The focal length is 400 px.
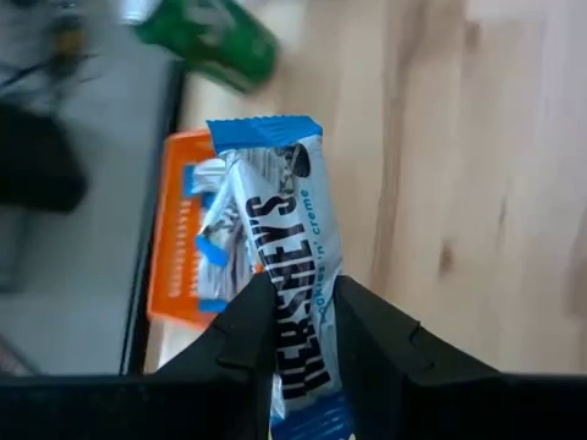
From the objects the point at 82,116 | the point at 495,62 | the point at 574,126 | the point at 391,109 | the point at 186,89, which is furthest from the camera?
the point at 82,116

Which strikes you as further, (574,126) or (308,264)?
(574,126)

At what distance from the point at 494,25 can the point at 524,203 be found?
4.47 inches

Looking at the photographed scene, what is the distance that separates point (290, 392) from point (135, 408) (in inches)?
2.44

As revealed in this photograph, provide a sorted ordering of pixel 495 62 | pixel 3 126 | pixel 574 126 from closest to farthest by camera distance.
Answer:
1. pixel 574 126
2. pixel 495 62
3. pixel 3 126

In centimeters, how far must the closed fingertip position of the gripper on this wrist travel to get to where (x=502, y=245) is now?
16.8

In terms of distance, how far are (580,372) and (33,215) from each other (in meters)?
2.88

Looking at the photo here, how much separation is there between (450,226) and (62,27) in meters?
3.03

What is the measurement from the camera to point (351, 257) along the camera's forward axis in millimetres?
283

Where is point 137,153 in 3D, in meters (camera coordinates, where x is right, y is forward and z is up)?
(-0.756, 1.871, 0.322)

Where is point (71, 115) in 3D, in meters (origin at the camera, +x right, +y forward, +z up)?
(-1.344, 2.306, 0.633)

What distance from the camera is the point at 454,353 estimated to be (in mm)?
66

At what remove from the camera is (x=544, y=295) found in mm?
217

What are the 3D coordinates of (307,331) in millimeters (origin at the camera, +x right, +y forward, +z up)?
(3, 93, -26)

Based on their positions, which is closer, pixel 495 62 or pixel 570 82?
pixel 570 82

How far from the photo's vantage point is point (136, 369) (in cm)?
38.6

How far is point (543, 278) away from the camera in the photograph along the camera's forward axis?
219 mm

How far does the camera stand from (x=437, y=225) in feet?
0.83

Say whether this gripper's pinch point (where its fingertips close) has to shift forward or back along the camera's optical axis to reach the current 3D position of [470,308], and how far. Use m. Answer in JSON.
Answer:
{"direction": "forward", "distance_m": 0.126}

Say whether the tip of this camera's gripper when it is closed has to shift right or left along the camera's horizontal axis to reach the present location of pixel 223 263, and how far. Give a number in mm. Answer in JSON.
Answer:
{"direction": "left", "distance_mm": 57}

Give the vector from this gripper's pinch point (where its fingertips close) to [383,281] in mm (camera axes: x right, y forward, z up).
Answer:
(56, 158, -21)

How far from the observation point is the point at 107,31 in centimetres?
220.1

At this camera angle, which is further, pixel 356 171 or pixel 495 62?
pixel 356 171

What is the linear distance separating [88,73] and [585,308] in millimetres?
2621

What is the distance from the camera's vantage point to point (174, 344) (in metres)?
0.37

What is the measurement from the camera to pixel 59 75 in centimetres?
246.4

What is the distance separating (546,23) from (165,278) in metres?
0.31
